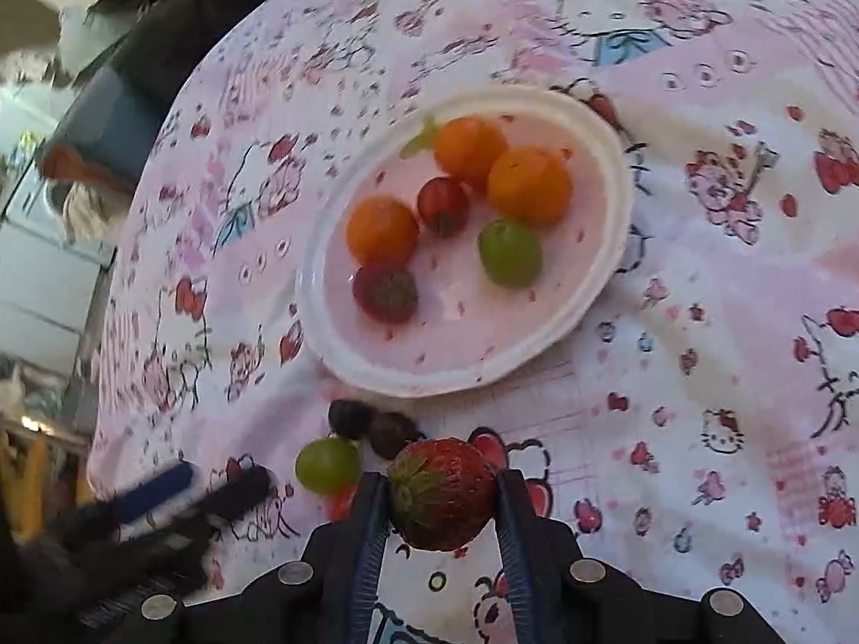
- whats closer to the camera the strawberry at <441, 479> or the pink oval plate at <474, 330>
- the strawberry
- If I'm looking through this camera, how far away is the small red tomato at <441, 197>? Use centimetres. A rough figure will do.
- 24 cm
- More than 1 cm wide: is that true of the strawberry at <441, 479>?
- yes
